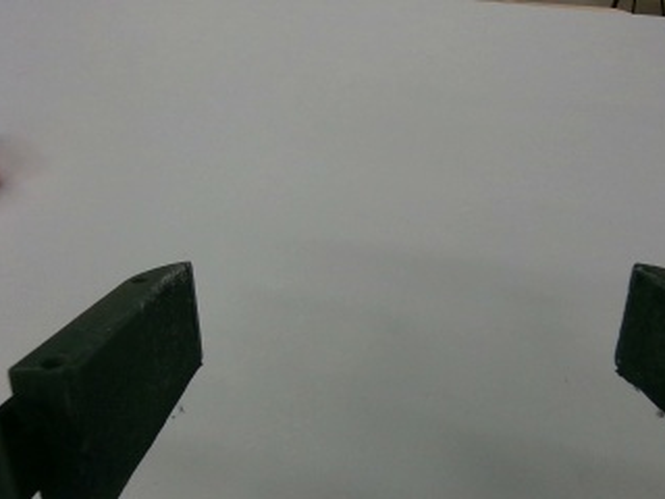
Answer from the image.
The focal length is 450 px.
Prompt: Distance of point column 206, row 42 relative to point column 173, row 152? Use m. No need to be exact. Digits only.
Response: 0.13

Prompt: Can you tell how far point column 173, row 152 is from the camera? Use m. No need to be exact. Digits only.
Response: 0.23

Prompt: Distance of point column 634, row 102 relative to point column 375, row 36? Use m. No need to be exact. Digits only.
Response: 0.17

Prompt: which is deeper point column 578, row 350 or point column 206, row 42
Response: point column 206, row 42

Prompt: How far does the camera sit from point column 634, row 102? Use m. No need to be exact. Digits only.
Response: 0.24

